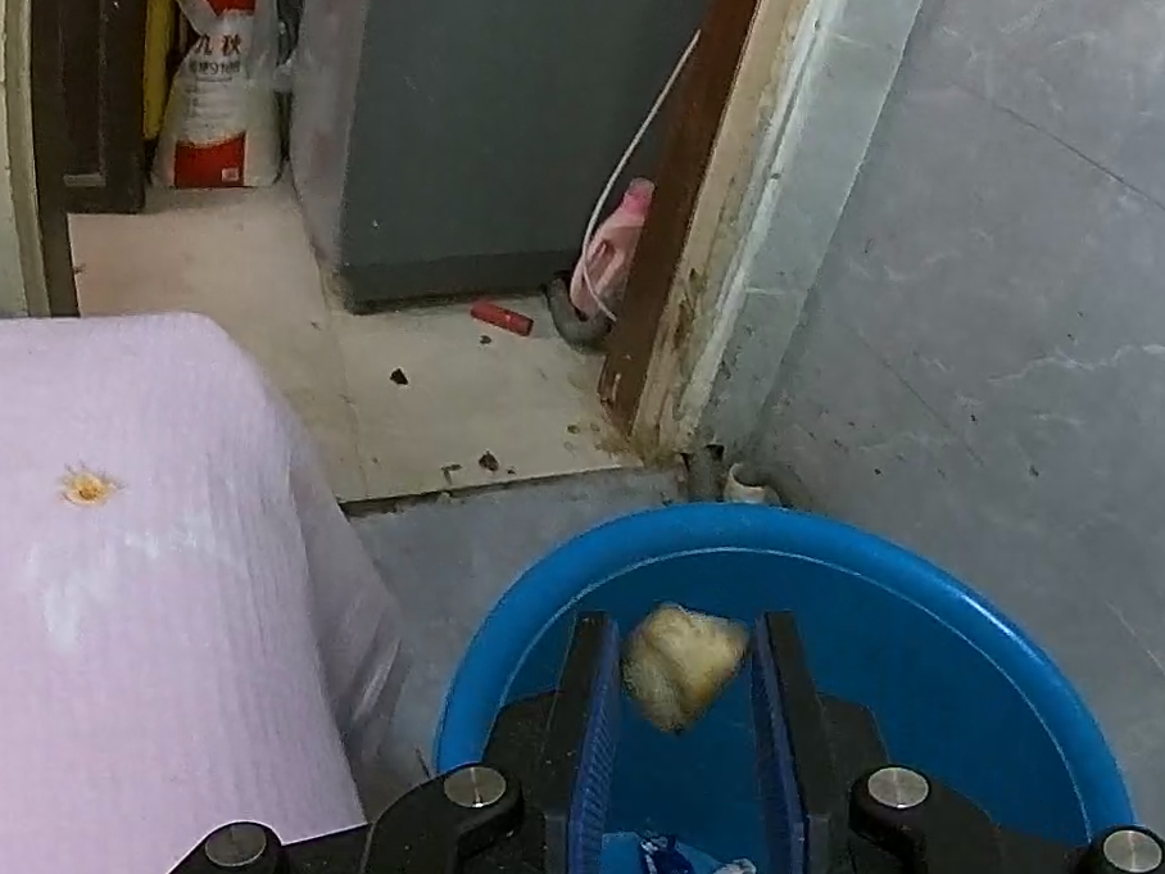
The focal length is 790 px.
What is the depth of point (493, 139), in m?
0.996
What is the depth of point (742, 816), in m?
0.440
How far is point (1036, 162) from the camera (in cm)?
60.9
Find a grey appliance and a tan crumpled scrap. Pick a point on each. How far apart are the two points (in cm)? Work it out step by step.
Grey appliance: at (506, 5), depth ≈ 87.2 cm
Tan crumpled scrap: at (683, 666), depth ≈ 12.0 cm
Difference across the image ≈ 61.8 cm
Depth difference = 87.2 - 12.0 = 75.2 cm
Straight-line distance = √(difference across the image² + depth difference²) = √(61.8² + 75.2²) = 97.3 cm
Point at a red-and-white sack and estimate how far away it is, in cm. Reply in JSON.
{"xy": [217, 82], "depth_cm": 114.3}
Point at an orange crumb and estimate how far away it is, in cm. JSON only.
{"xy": [85, 485], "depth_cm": 14.4}
